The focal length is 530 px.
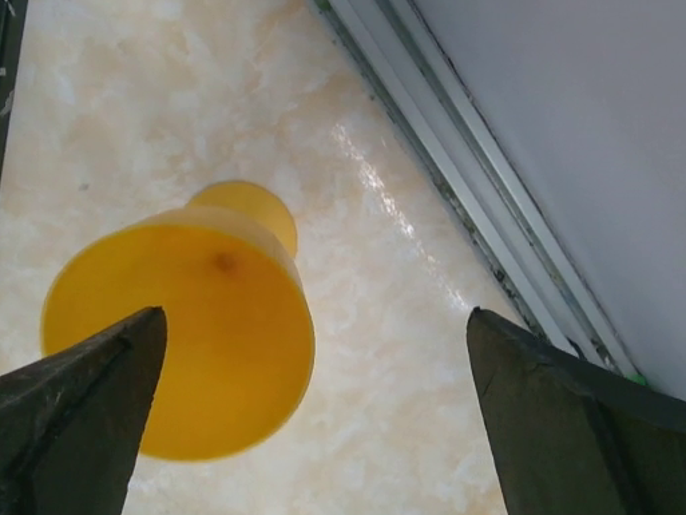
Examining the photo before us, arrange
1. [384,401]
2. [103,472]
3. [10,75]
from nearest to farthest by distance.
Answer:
[103,472] → [10,75] → [384,401]

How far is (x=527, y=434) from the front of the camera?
0.356 ft

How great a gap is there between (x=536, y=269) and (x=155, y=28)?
287mm

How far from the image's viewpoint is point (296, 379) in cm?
16.9

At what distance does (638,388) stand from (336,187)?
24.7 cm

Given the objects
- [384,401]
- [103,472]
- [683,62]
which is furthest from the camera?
[384,401]

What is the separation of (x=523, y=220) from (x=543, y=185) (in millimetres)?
30

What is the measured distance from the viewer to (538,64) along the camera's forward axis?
248 millimetres

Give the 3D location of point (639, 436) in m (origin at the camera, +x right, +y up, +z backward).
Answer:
(0.040, -0.024, -0.071)

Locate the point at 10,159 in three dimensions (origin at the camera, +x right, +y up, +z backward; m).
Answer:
(-0.196, 0.057, -0.299)

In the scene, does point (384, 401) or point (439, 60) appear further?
point (384, 401)

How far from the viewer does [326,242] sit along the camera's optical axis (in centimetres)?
33.0

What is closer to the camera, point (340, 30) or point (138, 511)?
point (340, 30)

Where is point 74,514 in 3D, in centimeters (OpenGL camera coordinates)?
(-4.9, -4.6, -9.4)

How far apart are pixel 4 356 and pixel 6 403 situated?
30.1cm

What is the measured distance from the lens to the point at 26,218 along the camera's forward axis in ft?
1.01

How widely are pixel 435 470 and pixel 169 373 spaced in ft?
0.85

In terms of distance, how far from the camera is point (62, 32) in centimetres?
28.7

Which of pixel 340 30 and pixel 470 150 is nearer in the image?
pixel 340 30

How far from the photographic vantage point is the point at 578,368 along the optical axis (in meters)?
0.10

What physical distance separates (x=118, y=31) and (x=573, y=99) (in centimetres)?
24.6

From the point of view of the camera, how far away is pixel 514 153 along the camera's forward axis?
33.7 cm

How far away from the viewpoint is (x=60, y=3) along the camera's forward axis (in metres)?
0.28
